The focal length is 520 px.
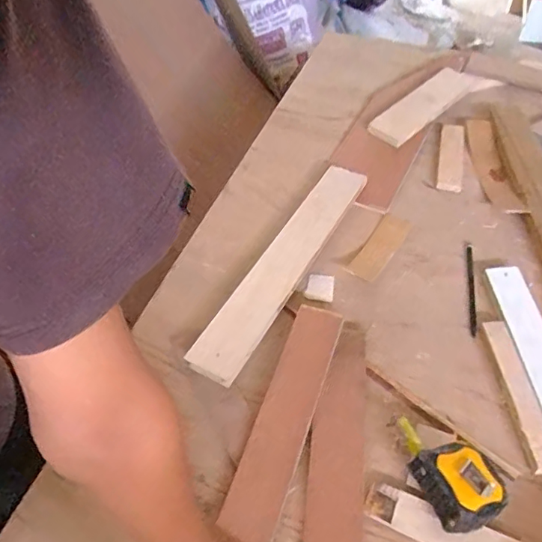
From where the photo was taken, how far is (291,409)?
1.972ft

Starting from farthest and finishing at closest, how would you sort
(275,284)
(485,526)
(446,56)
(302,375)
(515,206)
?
1. (446,56)
2. (515,206)
3. (275,284)
4. (302,375)
5. (485,526)

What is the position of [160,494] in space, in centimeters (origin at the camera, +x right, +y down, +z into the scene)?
(-7.3, 14.9, 34.5)

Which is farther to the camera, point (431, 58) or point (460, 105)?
point (431, 58)

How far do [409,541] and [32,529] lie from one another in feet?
1.273

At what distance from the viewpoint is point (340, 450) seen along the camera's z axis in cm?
57.8

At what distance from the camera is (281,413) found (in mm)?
597

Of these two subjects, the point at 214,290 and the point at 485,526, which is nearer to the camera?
the point at 485,526

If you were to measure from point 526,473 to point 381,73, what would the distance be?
0.851 meters

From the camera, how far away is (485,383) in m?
0.637

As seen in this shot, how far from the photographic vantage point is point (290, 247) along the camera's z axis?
75.1cm

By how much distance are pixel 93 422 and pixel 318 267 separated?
515 millimetres

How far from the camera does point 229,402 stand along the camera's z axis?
2.002 feet

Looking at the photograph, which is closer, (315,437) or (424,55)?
(315,437)

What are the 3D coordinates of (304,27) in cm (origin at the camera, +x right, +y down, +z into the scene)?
(13.5, -98.8, 210.6)

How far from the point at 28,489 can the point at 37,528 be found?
43 millimetres

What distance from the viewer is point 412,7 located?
95.28 inches

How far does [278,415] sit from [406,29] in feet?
7.392

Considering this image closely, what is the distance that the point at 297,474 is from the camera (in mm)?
565

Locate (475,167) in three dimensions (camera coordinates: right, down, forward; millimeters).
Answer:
(351, -178, 890)

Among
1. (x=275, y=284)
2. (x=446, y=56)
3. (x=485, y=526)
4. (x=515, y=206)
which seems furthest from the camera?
(x=446, y=56)

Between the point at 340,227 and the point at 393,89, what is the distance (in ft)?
1.574

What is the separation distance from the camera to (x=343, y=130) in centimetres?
96.4
